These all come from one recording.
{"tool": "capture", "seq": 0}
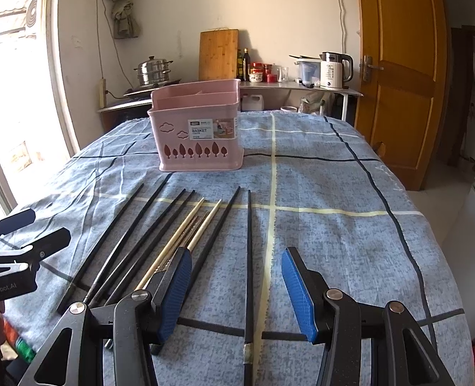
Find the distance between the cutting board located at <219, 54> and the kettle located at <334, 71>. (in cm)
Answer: 88.0
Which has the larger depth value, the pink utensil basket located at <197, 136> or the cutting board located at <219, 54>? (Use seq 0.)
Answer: cutting board
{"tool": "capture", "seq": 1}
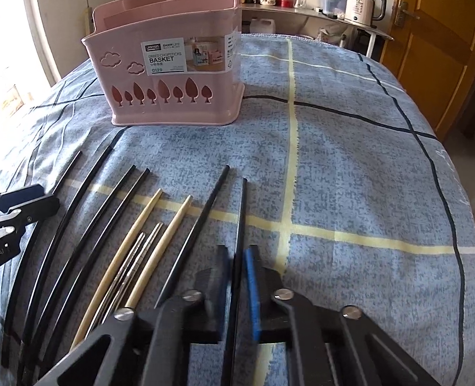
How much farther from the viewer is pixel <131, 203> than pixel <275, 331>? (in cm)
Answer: 8.7
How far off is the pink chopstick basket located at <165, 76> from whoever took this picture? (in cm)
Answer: 16.8
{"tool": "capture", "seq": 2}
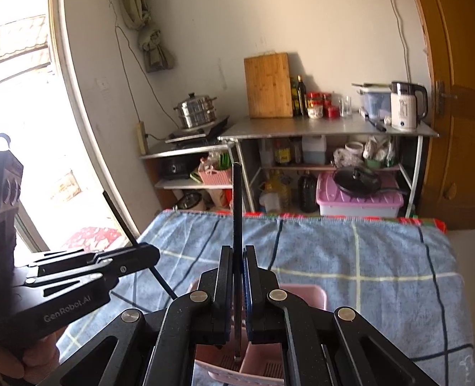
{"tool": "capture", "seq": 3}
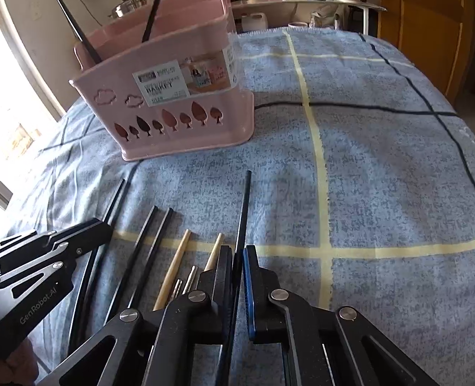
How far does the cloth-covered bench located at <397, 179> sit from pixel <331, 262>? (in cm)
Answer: 8.4
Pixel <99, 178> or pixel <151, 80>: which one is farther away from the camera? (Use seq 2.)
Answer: pixel <151, 80>
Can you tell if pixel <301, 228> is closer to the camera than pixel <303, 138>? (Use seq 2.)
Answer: yes
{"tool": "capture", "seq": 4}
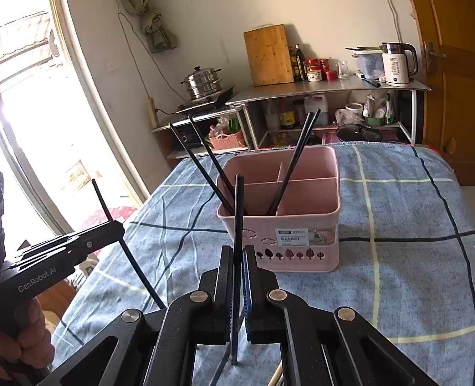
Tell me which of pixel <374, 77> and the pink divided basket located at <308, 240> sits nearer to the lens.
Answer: pink divided basket located at <308, 240>
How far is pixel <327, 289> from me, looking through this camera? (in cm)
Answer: 24.9
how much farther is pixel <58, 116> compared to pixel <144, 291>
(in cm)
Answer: 183.6
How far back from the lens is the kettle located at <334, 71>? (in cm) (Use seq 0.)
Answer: 104.8
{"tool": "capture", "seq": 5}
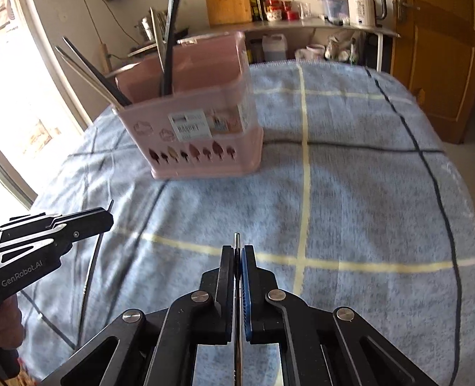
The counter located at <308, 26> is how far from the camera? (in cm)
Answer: 82.3
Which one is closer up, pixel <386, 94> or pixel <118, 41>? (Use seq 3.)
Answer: pixel <118, 41>
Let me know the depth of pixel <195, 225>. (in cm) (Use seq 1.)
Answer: 13.6
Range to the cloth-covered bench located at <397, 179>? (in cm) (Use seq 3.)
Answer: 13.3
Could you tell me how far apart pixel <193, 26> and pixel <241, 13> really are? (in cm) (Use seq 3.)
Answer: 139.4
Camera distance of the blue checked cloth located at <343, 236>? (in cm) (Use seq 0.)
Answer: 22.1
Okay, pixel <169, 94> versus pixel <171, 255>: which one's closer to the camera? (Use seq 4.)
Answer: pixel <171, 255>
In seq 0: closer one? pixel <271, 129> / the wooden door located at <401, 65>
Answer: pixel <271, 129>
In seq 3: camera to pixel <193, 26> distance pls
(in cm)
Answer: 10.9
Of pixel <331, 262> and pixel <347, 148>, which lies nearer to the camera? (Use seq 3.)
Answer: pixel <331, 262>
